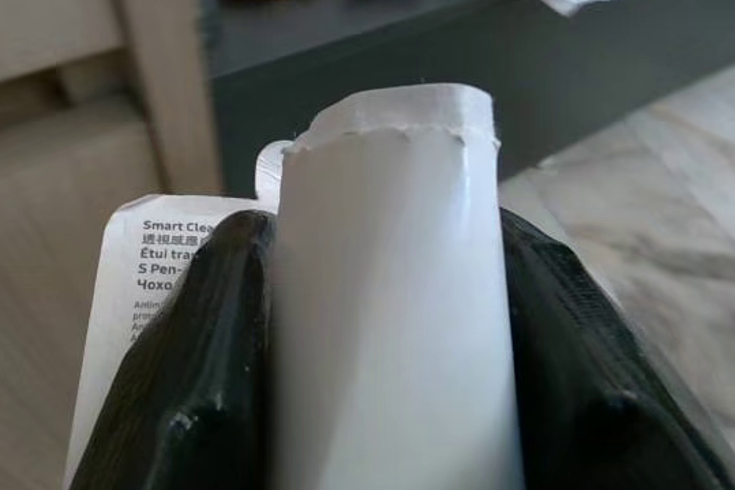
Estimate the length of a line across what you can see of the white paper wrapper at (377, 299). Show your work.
True span ≈ 2.9 cm
Edge pixels: (274, 299), (505, 299)
Apparent span = 505 - 274 = 231 px
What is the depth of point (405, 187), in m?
0.065
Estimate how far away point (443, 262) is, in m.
0.063
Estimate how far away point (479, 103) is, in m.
0.073
